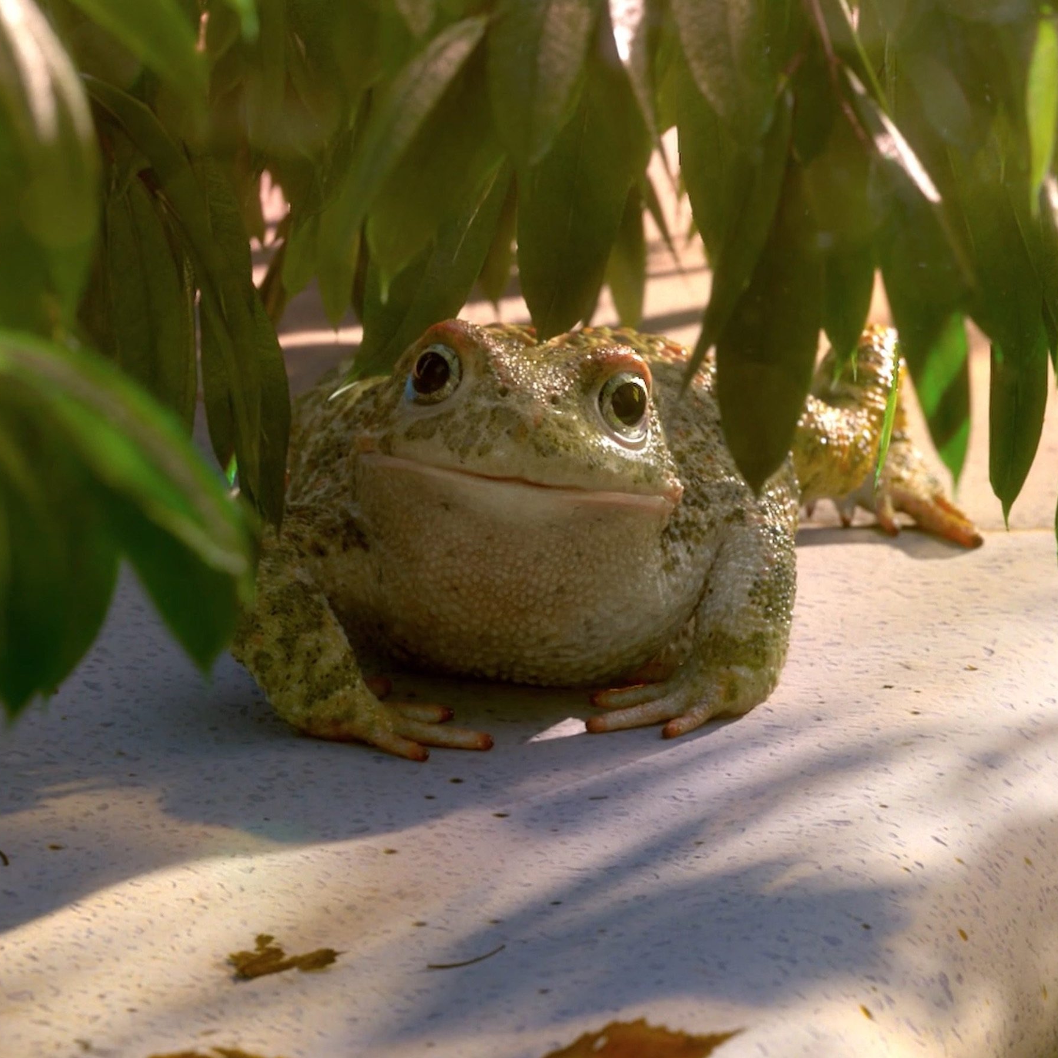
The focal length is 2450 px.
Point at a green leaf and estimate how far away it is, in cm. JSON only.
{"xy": [226, 304], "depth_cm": 30.0}
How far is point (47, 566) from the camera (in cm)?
20.4
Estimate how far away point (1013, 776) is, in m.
0.336
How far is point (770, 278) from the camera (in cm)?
24.1
